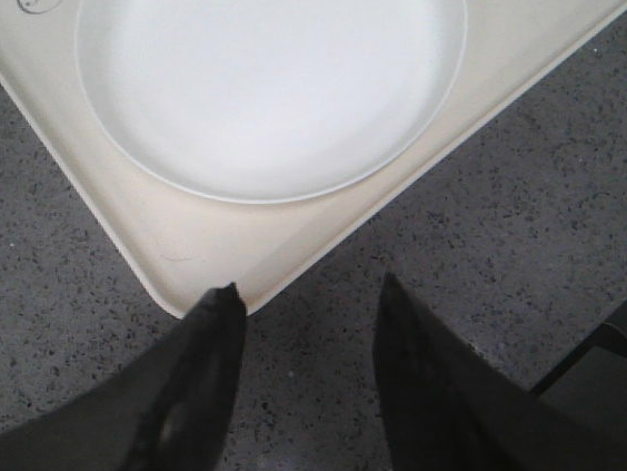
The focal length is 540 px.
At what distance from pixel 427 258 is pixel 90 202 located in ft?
0.503

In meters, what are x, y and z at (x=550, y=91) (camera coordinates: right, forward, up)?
(0.112, 0.255, 0.067)

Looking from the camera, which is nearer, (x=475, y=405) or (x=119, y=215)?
(x=475, y=405)

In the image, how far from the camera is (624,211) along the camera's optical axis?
0.239 metres

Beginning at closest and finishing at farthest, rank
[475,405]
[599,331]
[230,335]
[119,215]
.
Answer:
1. [475,405]
2. [230,335]
3. [599,331]
4. [119,215]

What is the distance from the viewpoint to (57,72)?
27.6 cm

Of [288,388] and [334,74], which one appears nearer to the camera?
[288,388]

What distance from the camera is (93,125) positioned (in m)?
0.267

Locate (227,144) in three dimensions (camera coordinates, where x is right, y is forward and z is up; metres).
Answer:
(-0.041, 0.258, 0.044)

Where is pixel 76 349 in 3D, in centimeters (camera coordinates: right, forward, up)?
(-10.3, 24.2, -4.9)

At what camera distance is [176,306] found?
237mm

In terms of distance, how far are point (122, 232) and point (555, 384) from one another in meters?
0.195

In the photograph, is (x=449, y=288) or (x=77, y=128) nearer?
(x=449, y=288)

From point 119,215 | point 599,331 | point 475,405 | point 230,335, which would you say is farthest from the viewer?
point 119,215

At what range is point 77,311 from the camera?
24.6cm

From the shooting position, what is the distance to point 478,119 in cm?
25.3

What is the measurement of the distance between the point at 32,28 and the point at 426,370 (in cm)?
28.7

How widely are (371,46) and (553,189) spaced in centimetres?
10.9

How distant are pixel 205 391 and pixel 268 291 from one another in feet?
0.474

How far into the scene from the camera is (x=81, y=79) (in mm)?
252

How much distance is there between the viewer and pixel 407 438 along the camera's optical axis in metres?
0.103

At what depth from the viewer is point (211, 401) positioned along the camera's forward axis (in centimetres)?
9.8

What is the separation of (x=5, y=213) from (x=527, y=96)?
254 millimetres
